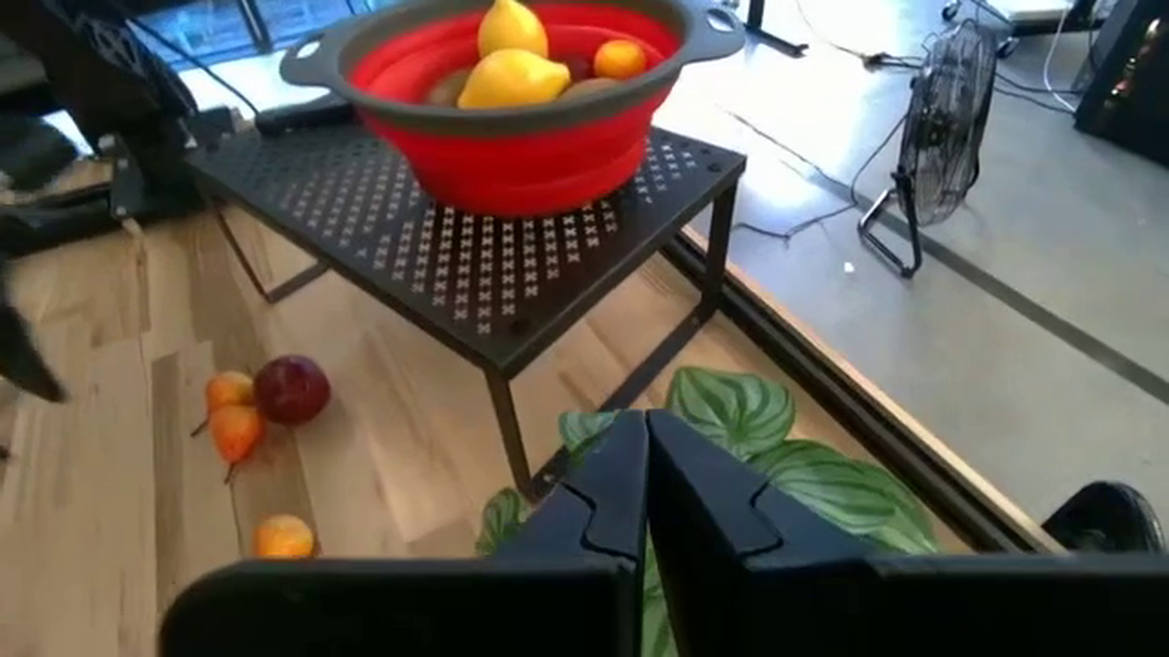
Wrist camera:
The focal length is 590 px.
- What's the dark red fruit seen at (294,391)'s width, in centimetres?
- Something like 4.7 centimetres.
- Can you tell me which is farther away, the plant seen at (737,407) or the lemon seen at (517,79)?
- The lemon is further.
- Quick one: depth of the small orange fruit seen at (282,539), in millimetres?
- I'd say 327 millimetres.
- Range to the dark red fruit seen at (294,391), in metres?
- Looks like 0.385 metres.
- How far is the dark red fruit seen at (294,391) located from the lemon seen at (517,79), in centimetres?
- About 24.4 centimetres, straight-line.
